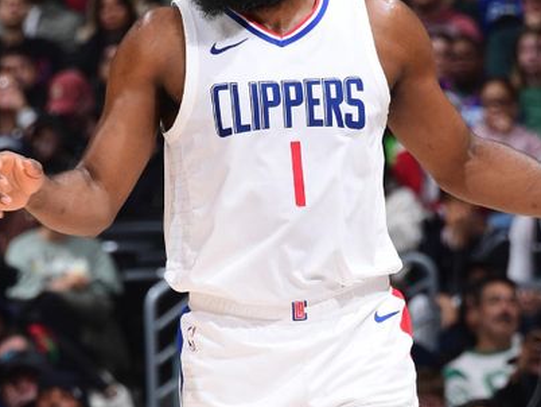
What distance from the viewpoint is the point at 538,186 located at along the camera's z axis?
914 centimetres

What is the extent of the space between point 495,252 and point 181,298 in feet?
5.19

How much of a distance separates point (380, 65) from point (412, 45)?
20cm

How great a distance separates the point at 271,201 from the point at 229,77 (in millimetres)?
315

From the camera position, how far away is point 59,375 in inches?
652

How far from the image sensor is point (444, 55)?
20270 millimetres

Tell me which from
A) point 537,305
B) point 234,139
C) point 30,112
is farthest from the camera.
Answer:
point 30,112

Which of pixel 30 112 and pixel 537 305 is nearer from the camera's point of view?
pixel 537 305

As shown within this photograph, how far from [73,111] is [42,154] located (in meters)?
1.03

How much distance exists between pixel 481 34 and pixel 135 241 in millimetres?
3378

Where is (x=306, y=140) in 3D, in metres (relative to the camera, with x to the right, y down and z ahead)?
(0.08, -0.14, 8.48)

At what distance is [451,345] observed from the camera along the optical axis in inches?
668

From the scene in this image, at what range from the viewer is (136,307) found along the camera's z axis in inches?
731

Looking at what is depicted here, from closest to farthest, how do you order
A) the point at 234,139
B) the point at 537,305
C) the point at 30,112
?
the point at 234,139
the point at 537,305
the point at 30,112

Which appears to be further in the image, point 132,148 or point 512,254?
point 512,254

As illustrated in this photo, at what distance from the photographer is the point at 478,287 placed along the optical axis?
16.7m

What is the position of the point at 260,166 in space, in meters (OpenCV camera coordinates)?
(-0.02, -0.08, 8.47)

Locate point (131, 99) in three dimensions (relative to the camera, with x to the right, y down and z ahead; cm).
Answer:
(-31, -24, 861)

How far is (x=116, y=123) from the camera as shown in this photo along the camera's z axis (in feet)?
28.2

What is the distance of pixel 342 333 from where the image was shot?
8471 mm

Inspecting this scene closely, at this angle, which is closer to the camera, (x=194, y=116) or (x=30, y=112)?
(x=194, y=116)

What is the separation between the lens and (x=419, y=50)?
8.96 metres

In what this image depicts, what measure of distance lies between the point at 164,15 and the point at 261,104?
45 cm
